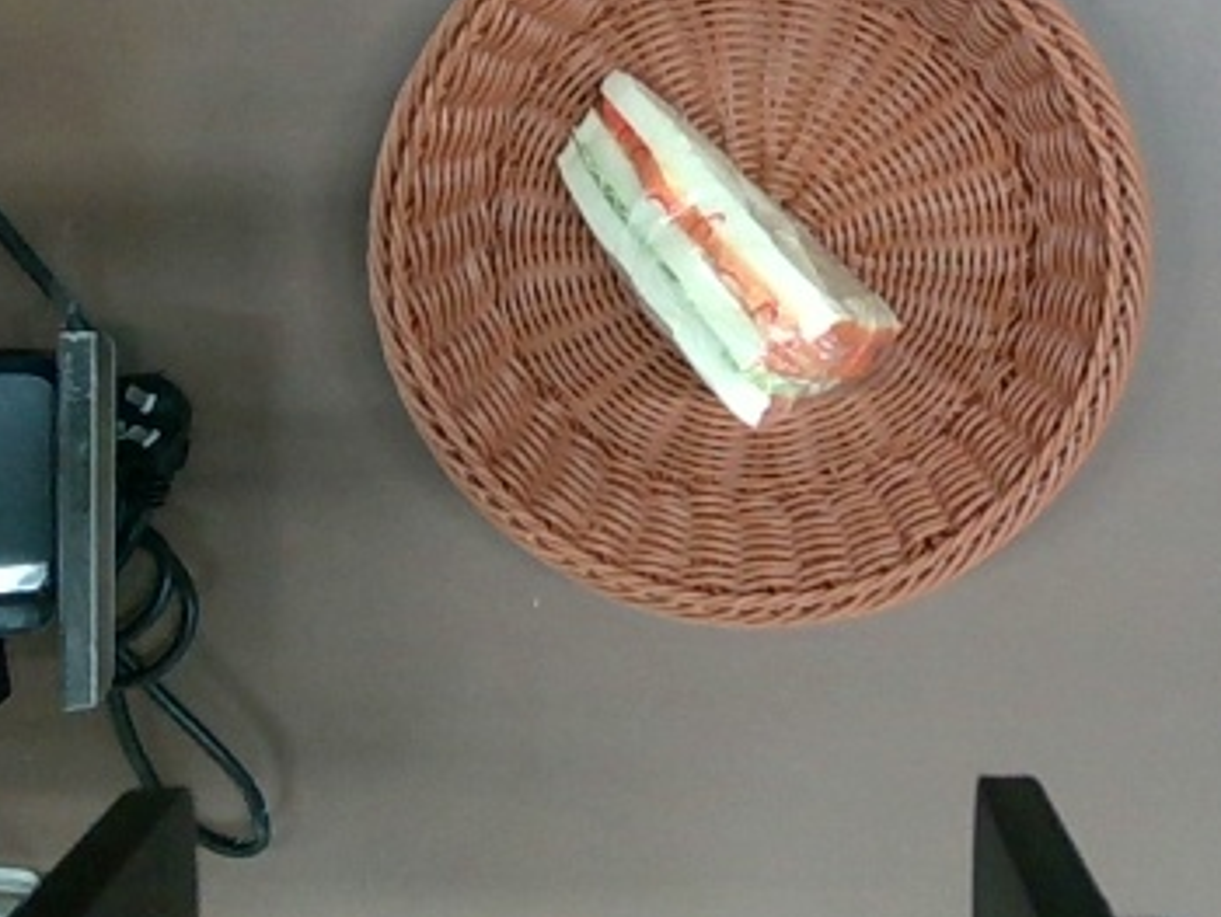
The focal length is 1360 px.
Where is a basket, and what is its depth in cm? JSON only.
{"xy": [493, 420], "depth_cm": 54.5}
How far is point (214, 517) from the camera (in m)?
0.595
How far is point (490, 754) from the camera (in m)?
0.618
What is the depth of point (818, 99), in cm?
53.6
